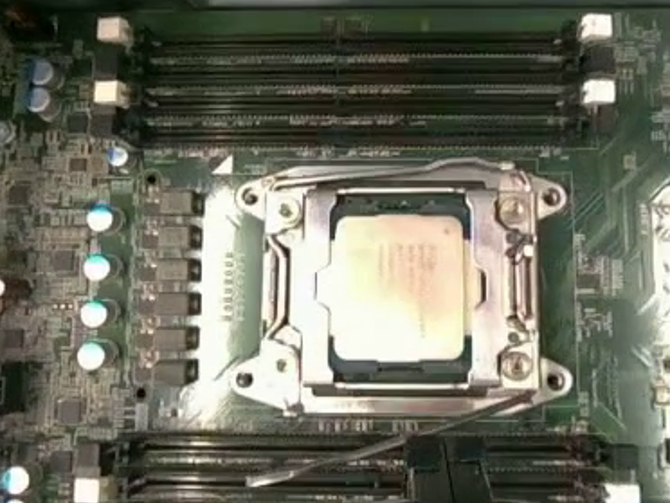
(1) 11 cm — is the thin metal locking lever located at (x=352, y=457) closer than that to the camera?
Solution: No.
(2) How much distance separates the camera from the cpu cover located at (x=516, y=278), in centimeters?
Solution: Around 21.2 cm.
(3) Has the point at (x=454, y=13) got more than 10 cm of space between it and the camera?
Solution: Yes.
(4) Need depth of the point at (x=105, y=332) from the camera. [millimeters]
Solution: Around 230 mm.
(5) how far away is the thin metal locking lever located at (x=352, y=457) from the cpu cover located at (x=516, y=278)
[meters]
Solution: Around 0.072 m.
